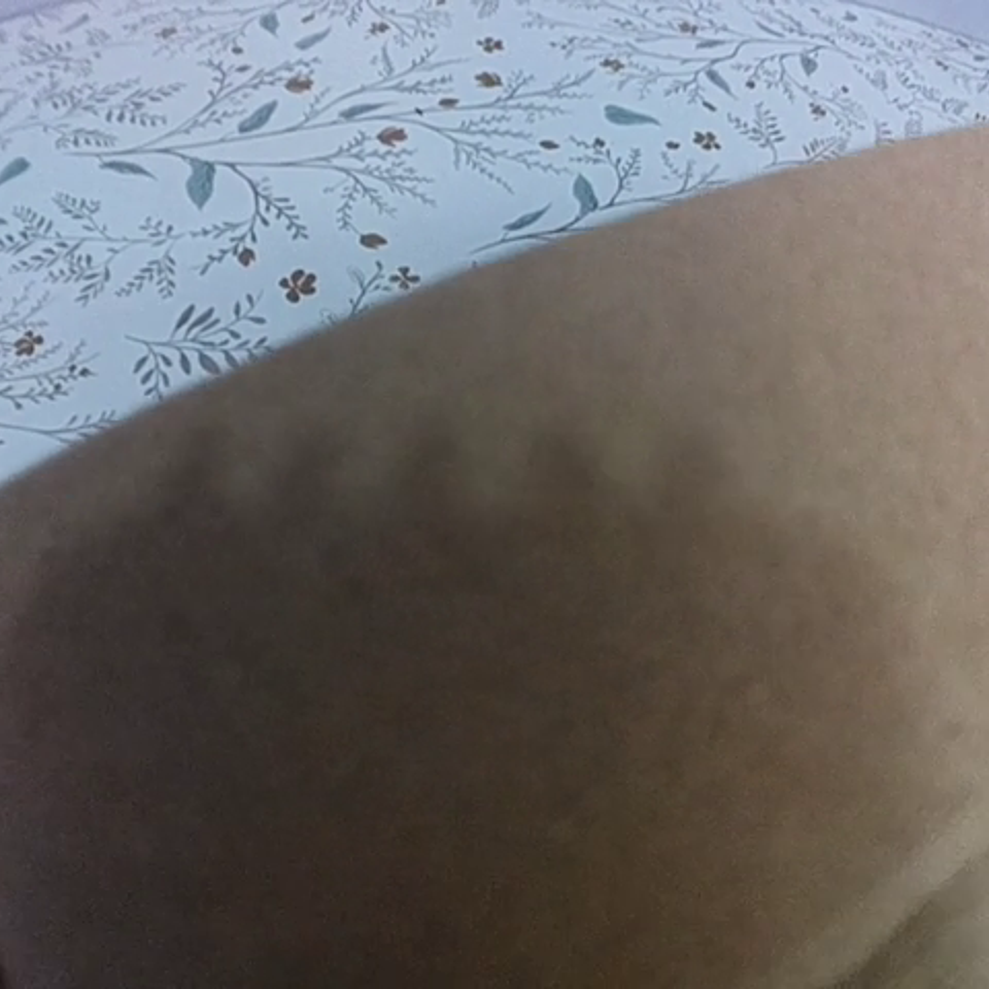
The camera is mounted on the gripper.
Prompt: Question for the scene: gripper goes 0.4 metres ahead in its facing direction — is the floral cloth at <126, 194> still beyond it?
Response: no

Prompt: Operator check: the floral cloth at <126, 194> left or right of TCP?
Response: left

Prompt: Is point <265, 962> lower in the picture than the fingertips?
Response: yes

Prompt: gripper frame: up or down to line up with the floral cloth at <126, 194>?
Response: up

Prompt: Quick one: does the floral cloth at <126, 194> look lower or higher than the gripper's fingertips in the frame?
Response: higher

